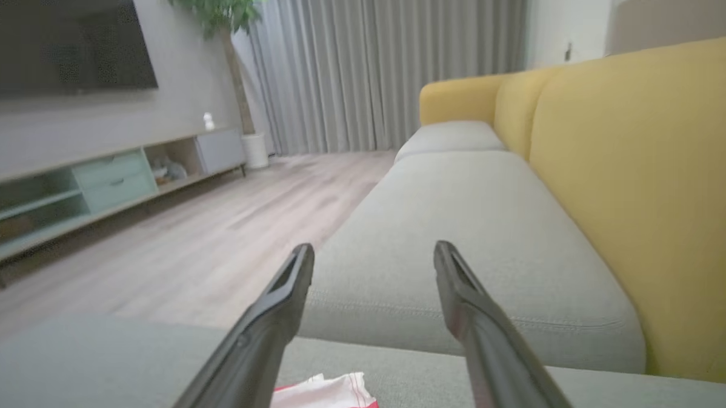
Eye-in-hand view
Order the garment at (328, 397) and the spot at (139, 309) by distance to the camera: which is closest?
the garment at (328, 397)

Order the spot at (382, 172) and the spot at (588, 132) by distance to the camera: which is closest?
the spot at (588, 132)

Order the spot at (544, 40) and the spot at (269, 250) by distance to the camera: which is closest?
the spot at (269, 250)

